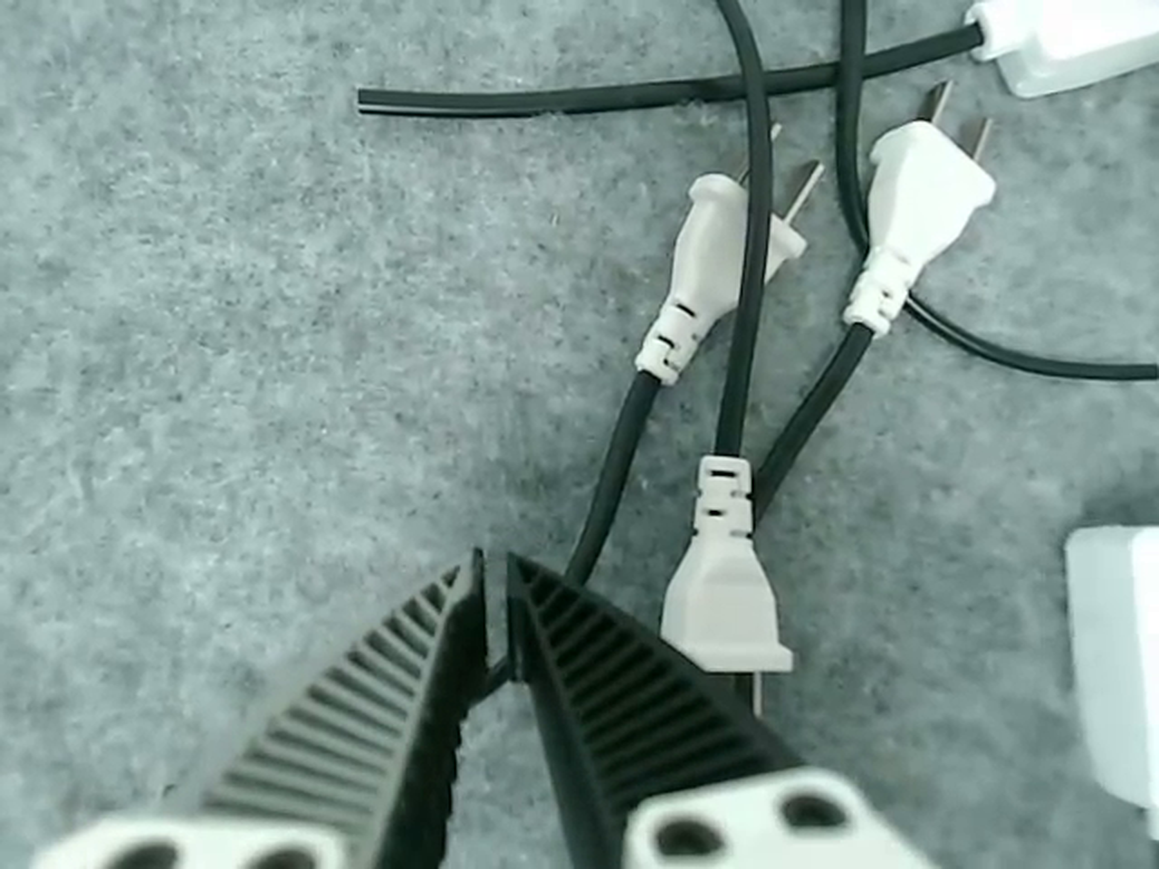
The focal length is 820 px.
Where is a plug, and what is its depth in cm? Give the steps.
Position in the image: (931, 185)
Edge pixels: (872, 183), (950, 245)
Apparent size = √((950 − 872)² + (245 − 183)²) = 100 px
Real size ≈ 1.6 cm
Distance from the camera = focal length × real size ÷ apparent size = 820 × 1.6 ÷ 100 = 13.1 cm
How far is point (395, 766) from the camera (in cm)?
8.1
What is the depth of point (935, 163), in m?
0.132
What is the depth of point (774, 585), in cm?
13.9
